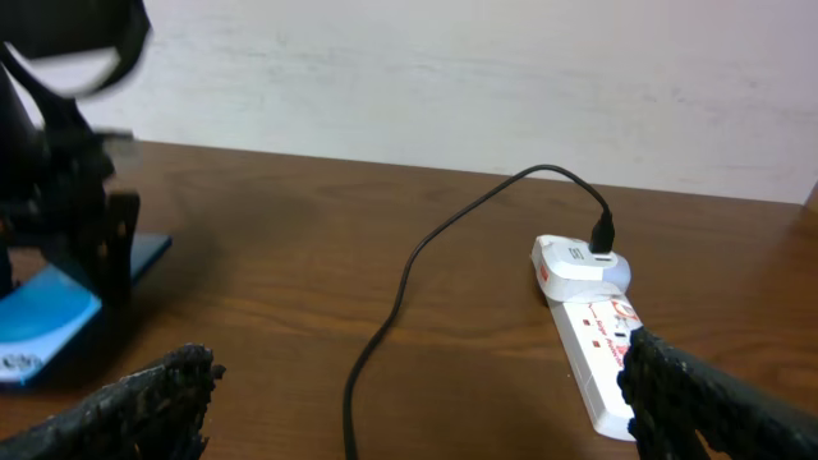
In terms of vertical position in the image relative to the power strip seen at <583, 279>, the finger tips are further down.
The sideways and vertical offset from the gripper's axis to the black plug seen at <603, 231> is 17.3 centimeters to the right and 8.3 centimeters down.
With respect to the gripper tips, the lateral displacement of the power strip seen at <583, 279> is 14.4 centimeters to the right.
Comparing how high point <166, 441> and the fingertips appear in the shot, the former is lower.
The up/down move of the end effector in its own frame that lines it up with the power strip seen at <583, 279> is 10.8 centimeters down.
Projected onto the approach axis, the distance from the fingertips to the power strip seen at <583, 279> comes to 22.0 centimeters.
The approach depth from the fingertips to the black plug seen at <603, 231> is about 25.8 centimeters.
